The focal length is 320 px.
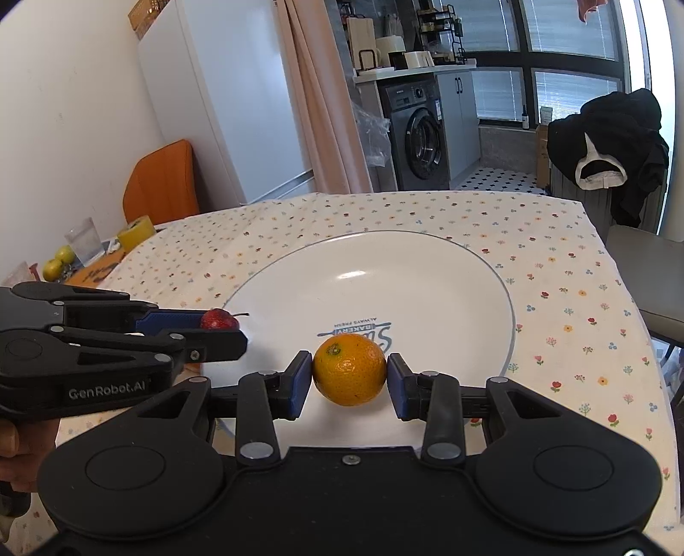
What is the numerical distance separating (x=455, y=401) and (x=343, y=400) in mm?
64

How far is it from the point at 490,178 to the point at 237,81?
1.984 m

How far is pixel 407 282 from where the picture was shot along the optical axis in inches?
9.80

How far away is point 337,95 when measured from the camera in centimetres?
108.8

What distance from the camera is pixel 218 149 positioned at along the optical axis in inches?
36.49

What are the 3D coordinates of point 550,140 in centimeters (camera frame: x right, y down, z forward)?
(63.9, -45.6, 80.1)

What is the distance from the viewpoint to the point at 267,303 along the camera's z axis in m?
0.254

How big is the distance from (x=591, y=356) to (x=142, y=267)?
0.578 m

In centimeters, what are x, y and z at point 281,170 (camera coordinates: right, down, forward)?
(-25.5, -41.1, 109.5)

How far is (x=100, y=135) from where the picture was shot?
0.916 meters

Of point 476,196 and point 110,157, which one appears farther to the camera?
point 110,157

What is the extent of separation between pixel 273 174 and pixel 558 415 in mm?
1142

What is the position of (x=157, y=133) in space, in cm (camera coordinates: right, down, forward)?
(-86.5, -66.4, 111.2)

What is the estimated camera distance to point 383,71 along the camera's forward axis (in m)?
1.307

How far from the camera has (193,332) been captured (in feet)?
0.475

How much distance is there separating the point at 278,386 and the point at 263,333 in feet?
0.468

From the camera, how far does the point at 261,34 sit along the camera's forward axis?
836 mm

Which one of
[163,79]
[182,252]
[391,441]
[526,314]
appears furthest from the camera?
[163,79]

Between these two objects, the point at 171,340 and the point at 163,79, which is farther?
the point at 163,79

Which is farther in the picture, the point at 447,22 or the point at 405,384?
the point at 447,22

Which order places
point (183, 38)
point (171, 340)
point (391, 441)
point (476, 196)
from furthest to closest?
point (183, 38), point (476, 196), point (391, 441), point (171, 340)

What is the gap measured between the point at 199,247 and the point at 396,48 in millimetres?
1914

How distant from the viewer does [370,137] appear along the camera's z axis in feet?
4.434
